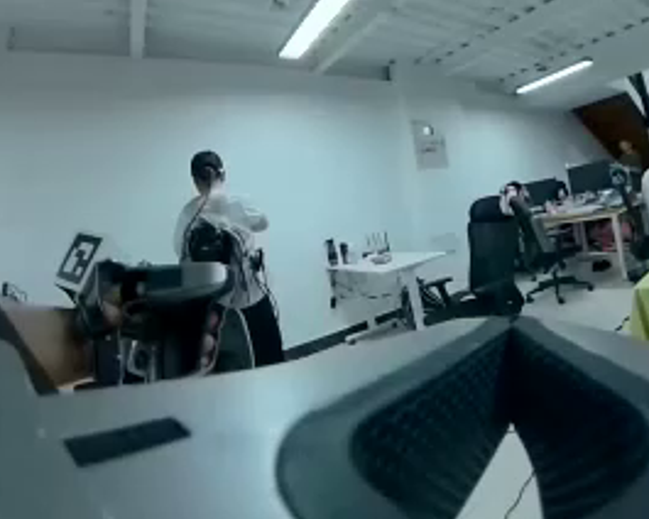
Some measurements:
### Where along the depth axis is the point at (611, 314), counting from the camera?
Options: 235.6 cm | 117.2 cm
235.6 cm

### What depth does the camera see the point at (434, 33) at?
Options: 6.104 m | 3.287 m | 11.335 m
3.287 m

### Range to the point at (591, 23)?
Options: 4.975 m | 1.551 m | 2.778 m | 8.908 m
2.778 m

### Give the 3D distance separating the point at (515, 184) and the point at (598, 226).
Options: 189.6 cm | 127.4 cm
189.6 cm

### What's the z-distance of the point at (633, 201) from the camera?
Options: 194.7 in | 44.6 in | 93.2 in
93.2 in

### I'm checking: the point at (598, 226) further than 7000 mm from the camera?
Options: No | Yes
No

